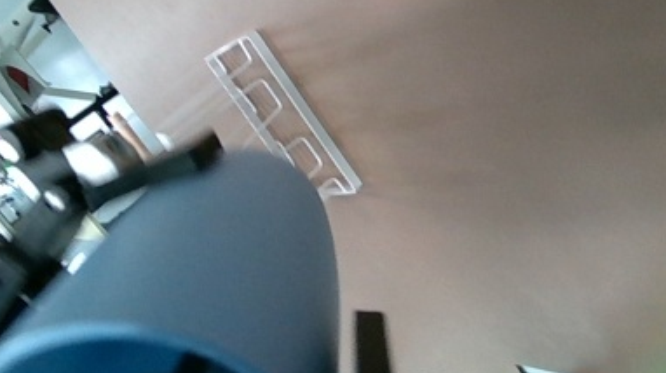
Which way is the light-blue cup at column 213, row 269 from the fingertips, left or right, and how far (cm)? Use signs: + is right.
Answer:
-1.7
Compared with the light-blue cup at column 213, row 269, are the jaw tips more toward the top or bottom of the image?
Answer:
bottom
